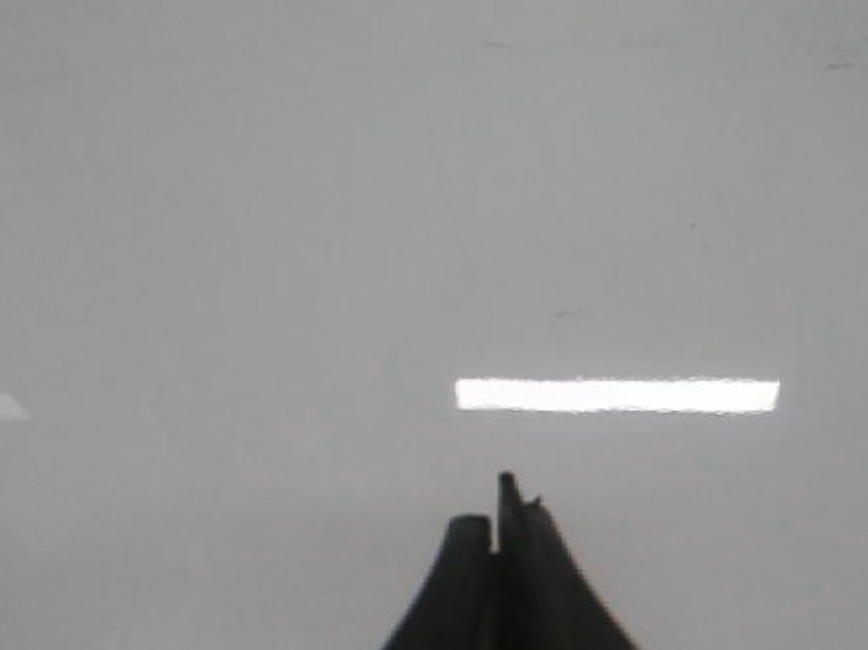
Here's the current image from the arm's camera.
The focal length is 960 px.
Need to know: does aligning with the bare whiteboard at (158, 167) require a leftward move of the jaws?
A) Yes B) No

A

What's the along-axis gap between the gripper tips and the bare whiteboard at (158, 167)?
A) 45.9 cm B) 24.6 cm C) 85.5 cm D) 13.2 cm

B

